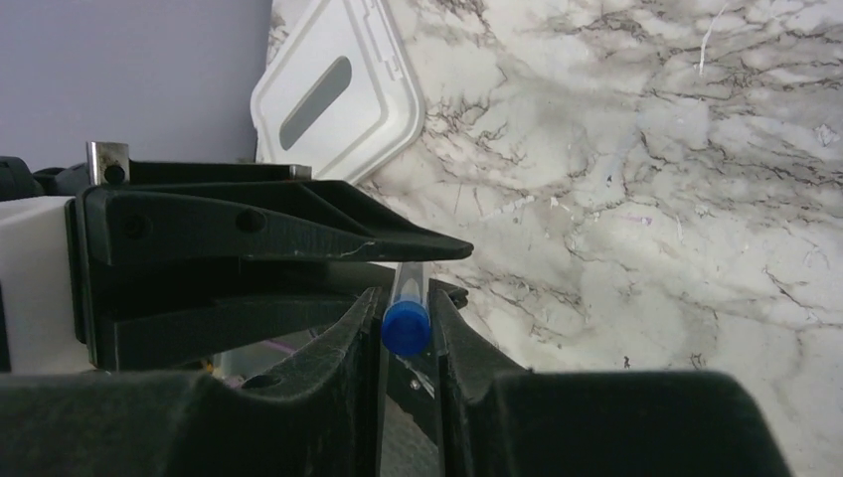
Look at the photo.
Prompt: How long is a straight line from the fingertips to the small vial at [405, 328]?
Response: About 37 mm

